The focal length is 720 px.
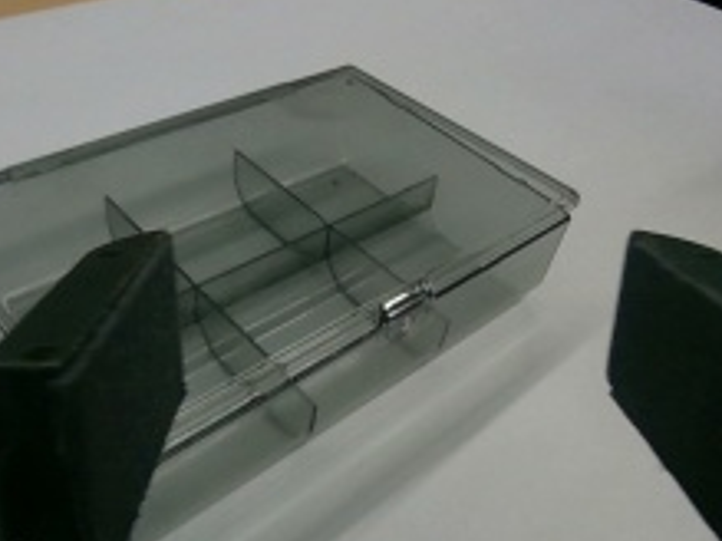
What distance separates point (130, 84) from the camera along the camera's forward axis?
38.2 centimetres

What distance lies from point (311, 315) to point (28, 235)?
0.102 meters

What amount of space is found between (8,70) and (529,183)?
0.918 feet

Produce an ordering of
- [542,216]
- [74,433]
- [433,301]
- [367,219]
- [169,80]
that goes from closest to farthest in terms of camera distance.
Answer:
[74,433] → [433,301] → [542,216] → [367,219] → [169,80]

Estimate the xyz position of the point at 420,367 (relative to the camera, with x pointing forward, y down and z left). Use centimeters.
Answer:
(25.8, 3.5, -2.1)

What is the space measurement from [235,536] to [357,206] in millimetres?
164

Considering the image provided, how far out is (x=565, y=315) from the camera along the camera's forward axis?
29.0 centimetres

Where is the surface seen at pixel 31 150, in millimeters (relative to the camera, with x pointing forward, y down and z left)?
(325, -54, 149)

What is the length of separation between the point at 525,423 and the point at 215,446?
112mm

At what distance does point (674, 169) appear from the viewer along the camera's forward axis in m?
0.391

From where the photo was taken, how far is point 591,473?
233 millimetres

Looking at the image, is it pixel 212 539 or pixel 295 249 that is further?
pixel 295 249

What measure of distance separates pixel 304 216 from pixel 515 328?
93 millimetres

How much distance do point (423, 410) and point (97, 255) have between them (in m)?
0.166

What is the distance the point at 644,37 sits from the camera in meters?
0.535

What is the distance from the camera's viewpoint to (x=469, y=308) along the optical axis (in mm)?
245

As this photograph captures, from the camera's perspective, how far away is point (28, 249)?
245mm

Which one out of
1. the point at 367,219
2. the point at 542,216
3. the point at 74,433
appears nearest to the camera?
the point at 74,433

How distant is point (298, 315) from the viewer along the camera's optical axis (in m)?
0.263

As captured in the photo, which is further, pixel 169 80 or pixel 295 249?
pixel 169 80

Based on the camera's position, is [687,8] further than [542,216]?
Yes

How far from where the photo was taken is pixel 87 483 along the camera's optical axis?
0.073m

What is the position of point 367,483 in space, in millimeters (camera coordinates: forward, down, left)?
(218, 66, -2)
